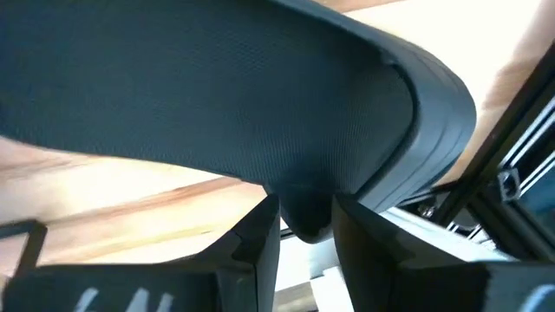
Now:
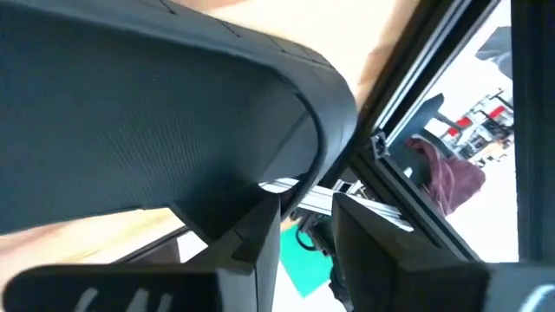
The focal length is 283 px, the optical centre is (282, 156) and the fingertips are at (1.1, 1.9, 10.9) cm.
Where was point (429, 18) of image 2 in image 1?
out of view
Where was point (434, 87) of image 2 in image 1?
out of view
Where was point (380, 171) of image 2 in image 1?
[507, 215]
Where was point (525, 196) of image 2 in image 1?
out of view
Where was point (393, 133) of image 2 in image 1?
[531, 177]
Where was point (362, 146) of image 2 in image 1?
[485, 183]
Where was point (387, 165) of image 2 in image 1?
[517, 210]
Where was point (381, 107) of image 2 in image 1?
[513, 137]
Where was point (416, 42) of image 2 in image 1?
out of view
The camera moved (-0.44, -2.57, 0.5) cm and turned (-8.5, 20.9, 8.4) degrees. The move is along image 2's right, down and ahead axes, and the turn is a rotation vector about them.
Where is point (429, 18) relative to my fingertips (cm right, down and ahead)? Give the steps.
In image 1: out of view, so can't triangulate
Depth by eye ≈ 19.1 cm
Right of the camera = (x - centre x) × depth / focal length = (429 - 282) × 19.1 / 283 = 9.9 cm
Down from the camera = (y - centre y) × depth / focal length = (18 - 156) × 19.1 / 283 = -9.3 cm
Offset = (right, down, depth) - fingertips = (9.9, -9.3, 19.1) - (1.1, 1.9, 10.9) = (8.8, -11.2, 8.2) cm
Would closing now pinch that exact spot? no
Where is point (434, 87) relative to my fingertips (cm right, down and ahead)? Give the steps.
In image 1: out of view, so can't triangulate
Depth by eye ≈ 27.8 cm
Right of the camera = (x - centre x) × depth / focal length = (434 - 282) × 27.8 / 283 = 14.9 cm
Down from the camera = (y - centre y) × depth / focal length = (87 - 156) × 27.8 / 283 = -6.8 cm
Offset = (right, down, depth) - fingertips = (14.9, -6.8, 27.8) - (1.1, 1.9, 10.9) = (13.8, -8.7, 16.9) cm
Would closing now pinch that exact spot? no
